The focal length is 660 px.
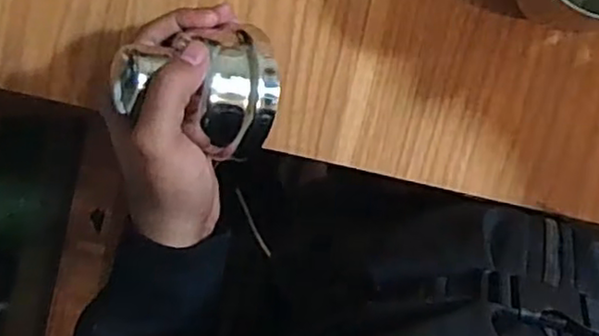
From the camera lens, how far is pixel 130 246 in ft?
1.282

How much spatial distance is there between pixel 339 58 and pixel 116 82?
15.6 centimetres

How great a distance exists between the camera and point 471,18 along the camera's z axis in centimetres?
43.6

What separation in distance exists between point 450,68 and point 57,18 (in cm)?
27.0

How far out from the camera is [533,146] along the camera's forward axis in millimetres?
440

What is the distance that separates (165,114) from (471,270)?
0.185 metres

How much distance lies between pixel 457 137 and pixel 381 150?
0.167 feet

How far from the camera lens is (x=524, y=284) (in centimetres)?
35.4

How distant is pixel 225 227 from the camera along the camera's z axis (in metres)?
0.417

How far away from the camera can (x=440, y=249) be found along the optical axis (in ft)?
1.238

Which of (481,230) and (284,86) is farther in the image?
(284,86)

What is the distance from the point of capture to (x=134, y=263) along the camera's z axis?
393mm

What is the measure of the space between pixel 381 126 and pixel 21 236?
686 millimetres

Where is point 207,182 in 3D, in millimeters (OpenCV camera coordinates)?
(-53, 8, 376)

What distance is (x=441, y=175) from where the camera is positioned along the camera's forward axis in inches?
17.45

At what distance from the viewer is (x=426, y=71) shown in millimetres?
440

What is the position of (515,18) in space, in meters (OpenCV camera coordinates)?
(0.142, -0.099, 0.434)

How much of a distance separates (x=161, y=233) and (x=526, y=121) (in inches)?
9.72

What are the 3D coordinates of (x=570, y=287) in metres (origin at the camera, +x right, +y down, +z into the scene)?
(0.144, 0.063, 0.356)

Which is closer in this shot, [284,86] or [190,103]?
[190,103]
